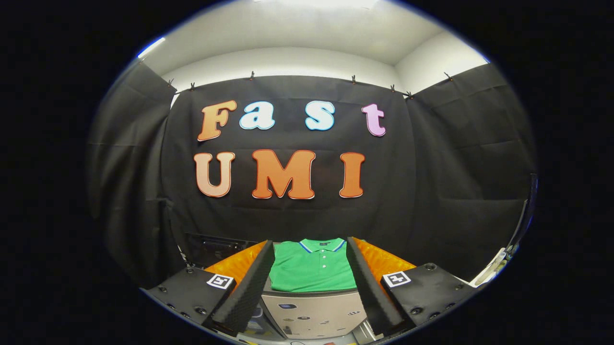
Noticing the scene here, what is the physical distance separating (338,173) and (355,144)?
26.4cm

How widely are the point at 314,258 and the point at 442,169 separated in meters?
1.162

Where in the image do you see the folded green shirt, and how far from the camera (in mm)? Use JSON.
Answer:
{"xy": [312, 268], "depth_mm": 386}

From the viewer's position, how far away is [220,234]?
83.1 centimetres

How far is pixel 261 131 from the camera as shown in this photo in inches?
36.43

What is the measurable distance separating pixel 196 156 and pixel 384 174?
1341 millimetres

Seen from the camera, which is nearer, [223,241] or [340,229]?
[223,241]

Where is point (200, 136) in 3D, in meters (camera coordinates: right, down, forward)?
(-0.778, -0.308, 0.847)

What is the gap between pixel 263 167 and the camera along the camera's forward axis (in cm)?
90.9

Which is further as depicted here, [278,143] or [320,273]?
[278,143]

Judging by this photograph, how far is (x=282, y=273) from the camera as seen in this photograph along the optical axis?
354mm

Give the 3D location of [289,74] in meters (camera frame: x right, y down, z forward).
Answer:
(-0.183, -0.958, 1.017)

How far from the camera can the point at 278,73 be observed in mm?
1004

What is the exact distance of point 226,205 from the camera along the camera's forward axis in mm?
857

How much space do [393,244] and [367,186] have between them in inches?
24.46

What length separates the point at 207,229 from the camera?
0.818 metres

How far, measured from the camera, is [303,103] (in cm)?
98.7

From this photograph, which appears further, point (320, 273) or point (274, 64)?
point (274, 64)
